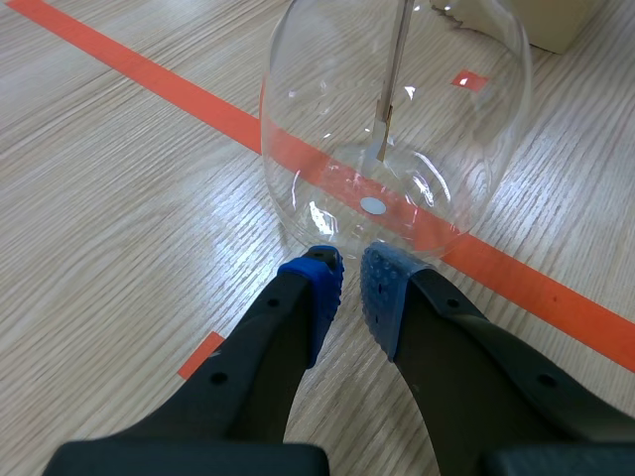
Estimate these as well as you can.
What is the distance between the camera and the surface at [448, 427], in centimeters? 11 cm
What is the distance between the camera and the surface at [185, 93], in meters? 0.23 m
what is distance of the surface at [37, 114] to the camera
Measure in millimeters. 225 mm
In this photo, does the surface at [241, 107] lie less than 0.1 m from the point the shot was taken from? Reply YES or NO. NO
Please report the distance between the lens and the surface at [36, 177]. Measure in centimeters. 20 cm
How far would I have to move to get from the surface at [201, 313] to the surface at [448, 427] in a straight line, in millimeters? 100 mm
